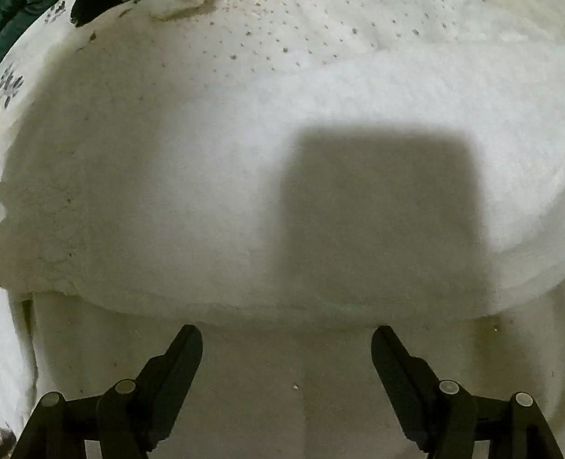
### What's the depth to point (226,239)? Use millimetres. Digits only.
119

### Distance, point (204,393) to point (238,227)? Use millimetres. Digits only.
81

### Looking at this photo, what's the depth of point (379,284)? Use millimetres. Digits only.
108

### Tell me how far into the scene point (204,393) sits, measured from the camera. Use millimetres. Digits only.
115

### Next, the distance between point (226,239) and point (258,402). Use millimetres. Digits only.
74

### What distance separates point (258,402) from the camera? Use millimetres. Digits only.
109

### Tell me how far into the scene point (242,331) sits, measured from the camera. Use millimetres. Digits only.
116

